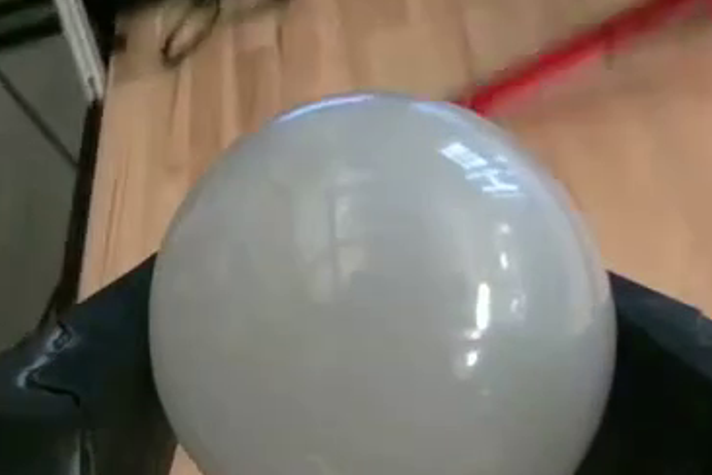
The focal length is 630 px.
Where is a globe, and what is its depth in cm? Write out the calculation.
Pixel: (448, 195)
Edge pixels: (150, 299), (611, 299)
Apparent span = 611 − 150 = 461 px
Actual span ≈ 5.5 cm
Depth = focal length × actual span / apparent span = 630 × 5.5 / 461 = 7.5 cm
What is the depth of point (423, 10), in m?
0.577
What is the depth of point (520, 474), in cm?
6.8
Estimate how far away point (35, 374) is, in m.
0.062
